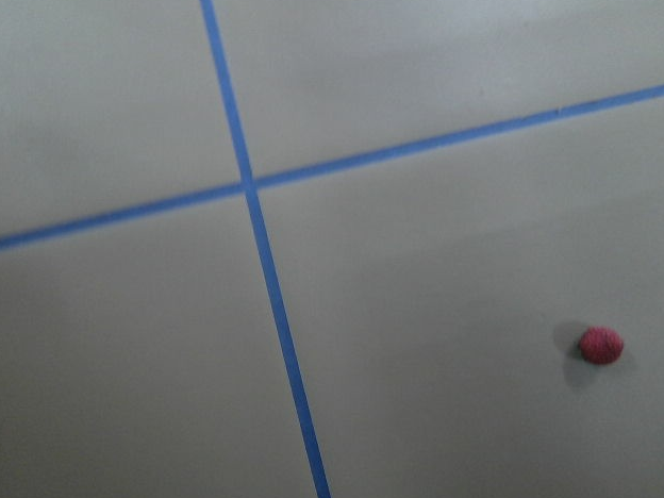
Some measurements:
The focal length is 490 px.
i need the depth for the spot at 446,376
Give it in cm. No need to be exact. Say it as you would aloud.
Forty centimetres.
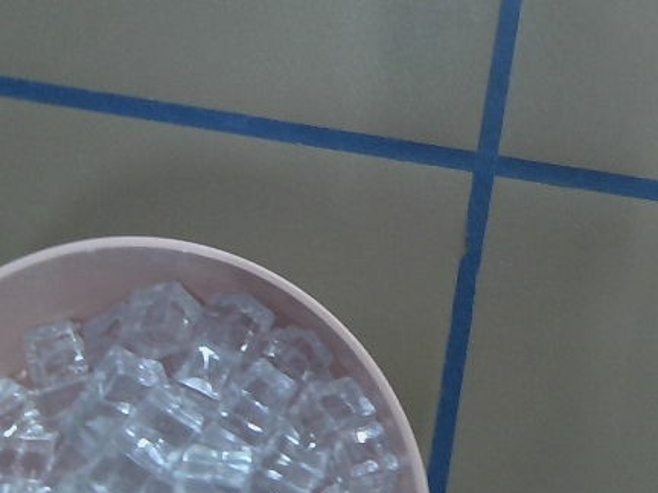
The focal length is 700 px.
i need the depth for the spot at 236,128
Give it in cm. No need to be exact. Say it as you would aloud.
Thirty-five centimetres.
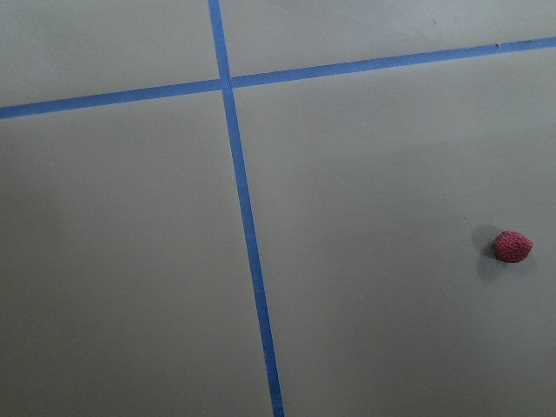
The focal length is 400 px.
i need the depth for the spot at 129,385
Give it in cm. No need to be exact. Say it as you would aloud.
Thirty-seven centimetres.
